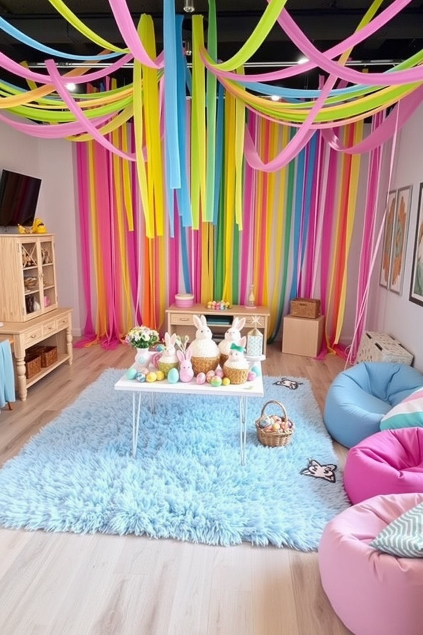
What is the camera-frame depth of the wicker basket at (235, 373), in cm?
272.1
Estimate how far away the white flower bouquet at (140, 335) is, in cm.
295.7
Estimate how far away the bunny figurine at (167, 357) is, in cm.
282.6
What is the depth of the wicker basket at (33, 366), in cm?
393.0
